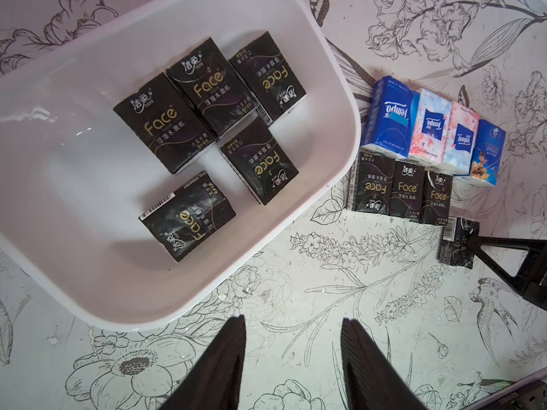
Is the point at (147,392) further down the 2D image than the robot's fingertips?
Yes.
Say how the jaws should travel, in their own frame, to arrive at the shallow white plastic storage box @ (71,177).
Move the gripper 18.0 cm left, 2.0 cm up and 11.2 cm forward.
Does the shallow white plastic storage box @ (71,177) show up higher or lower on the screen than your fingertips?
In the frame, the shallow white plastic storage box @ (71,177) appears higher than the fingertips.
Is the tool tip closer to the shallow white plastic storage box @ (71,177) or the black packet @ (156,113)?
That's the black packet.
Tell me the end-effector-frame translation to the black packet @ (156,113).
In the end effector's own frame, reaching the black packet @ (156,113) takes a move of 11.0 cm left, 6.4 cm up and 13.1 cm forward.
